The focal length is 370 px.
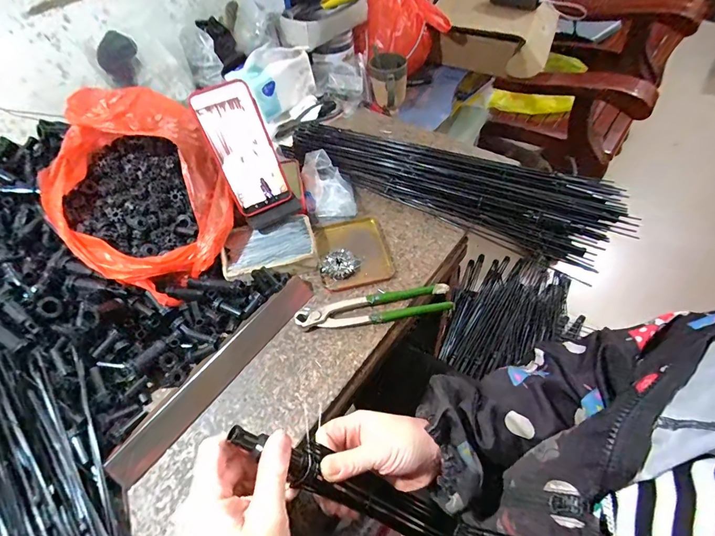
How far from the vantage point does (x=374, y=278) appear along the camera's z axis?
0.51 m

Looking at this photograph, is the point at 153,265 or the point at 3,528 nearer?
the point at 3,528

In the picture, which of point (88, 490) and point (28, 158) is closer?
point (88, 490)

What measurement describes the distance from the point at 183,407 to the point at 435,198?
1.471 ft

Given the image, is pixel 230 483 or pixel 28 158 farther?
pixel 28 158

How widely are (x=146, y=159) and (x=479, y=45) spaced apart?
2.596 ft

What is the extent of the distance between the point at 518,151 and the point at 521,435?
1484 mm

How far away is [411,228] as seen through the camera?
56.7cm

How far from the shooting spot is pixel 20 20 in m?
0.55

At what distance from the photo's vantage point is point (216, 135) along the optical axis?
470 millimetres

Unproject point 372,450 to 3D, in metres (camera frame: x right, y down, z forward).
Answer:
(0.013, 0.154, 0.307)

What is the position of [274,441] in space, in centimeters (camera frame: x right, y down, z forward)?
(-5.9, 12.5, 26.3)

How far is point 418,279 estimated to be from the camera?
51.0 cm

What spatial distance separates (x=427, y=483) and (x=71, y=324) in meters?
0.43

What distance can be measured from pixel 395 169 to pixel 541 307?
2.852 ft

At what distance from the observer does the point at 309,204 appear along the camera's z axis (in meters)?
0.59

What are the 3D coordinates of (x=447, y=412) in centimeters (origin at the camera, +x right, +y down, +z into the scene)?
(7.4, 12.0, 30.3)

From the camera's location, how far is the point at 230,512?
227mm

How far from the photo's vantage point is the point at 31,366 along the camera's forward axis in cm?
39.9

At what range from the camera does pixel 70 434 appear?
375mm

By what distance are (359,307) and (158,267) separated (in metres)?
0.26

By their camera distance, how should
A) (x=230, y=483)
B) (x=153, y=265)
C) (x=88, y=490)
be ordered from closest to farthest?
1. (x=230, y=483)
2. (x=88, y=490)
3. (x=153, y=265)

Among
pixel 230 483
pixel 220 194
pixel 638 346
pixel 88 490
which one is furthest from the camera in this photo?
pixel 220 194
